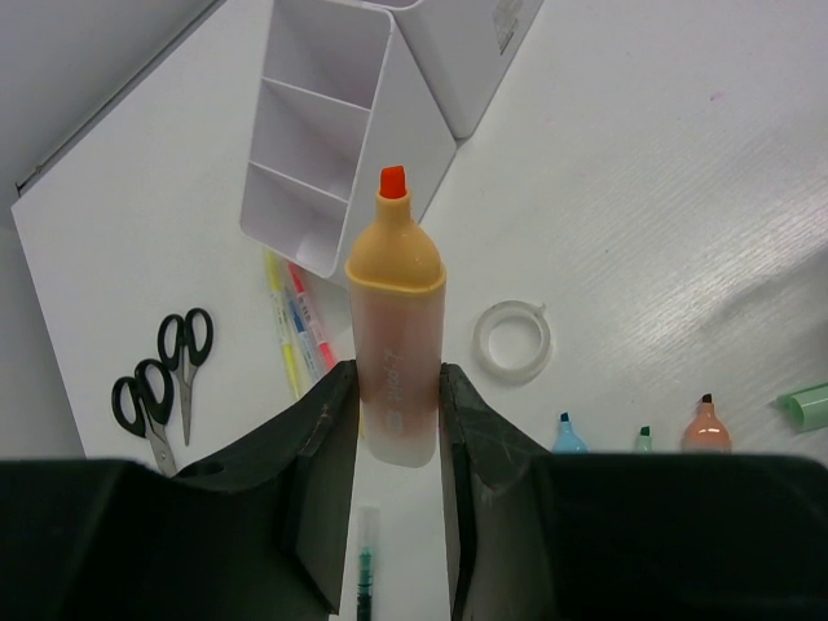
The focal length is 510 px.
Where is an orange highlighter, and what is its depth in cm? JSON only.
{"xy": [395, 271], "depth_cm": 11.0}
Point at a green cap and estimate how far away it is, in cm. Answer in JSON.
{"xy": [806, 406], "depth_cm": 26.5}
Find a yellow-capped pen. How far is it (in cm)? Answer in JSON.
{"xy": [289, 361], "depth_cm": 39.8}
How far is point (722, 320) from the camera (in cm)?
30.2
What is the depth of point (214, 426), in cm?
41.3
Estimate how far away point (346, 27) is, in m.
0.297
